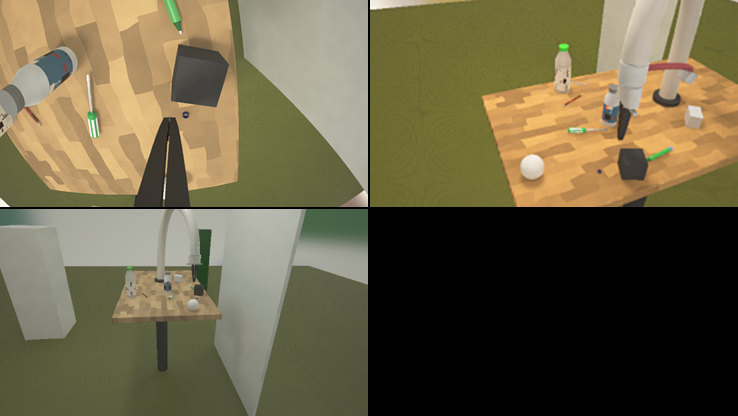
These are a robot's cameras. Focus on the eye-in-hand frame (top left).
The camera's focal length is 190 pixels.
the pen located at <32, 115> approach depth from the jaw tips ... 7.0 cm
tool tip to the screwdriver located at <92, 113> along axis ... 6.7 cm
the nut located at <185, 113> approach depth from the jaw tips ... 7.9 cm
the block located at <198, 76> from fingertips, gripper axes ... right 3.0 cm, up 3.6 cm and forward 3.0 cm
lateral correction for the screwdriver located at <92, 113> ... left 12.5 cm
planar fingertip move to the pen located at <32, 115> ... left 27.0 cm and down 6.4 cm
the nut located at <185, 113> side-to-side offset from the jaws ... right 1.9 cm
